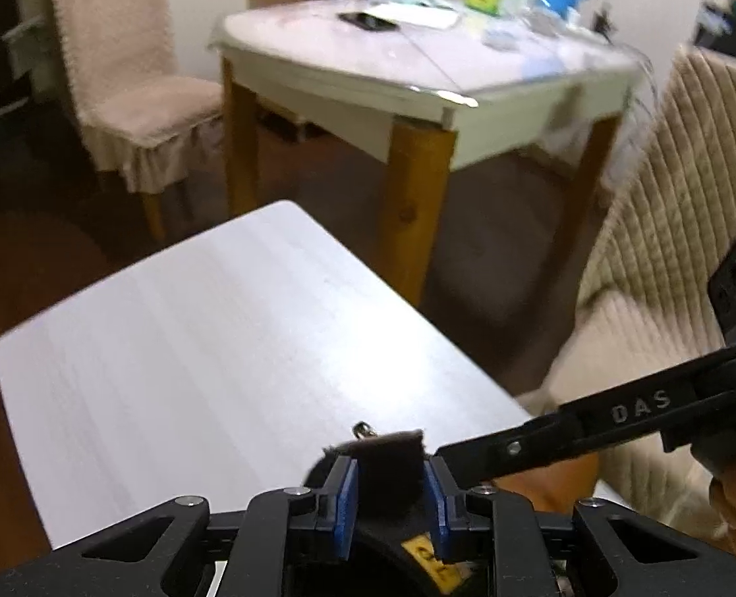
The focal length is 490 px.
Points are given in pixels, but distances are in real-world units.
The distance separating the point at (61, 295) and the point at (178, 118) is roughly 64.2 cm.
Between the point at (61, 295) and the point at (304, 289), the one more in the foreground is the point at (304, 289).
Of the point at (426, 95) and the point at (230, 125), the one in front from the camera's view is the point at (426, 95).
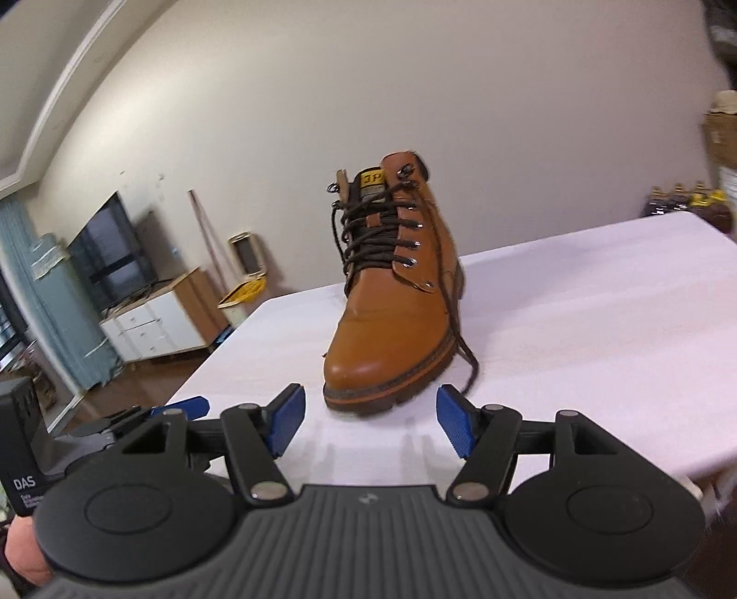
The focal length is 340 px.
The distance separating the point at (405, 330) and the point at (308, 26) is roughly 191.4 cm.
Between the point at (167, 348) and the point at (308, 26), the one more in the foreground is the point at (308, 26).
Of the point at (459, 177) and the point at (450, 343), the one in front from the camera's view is the point at (450, 343).
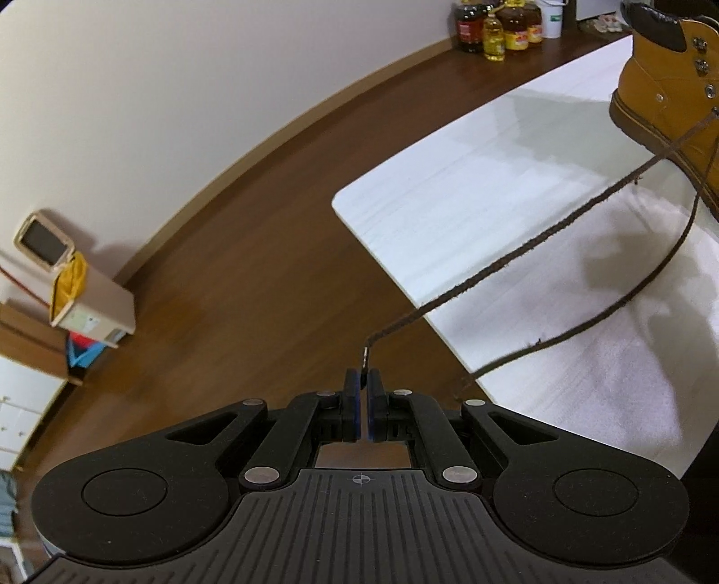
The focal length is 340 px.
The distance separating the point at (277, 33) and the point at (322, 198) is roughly 75.0 cm.
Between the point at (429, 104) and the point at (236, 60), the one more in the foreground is the point at (236, 60).
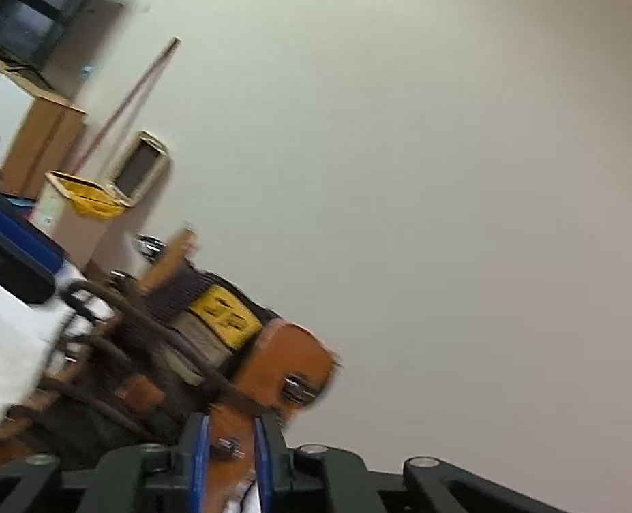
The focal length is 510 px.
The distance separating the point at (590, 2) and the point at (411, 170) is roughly 102.6 cm.
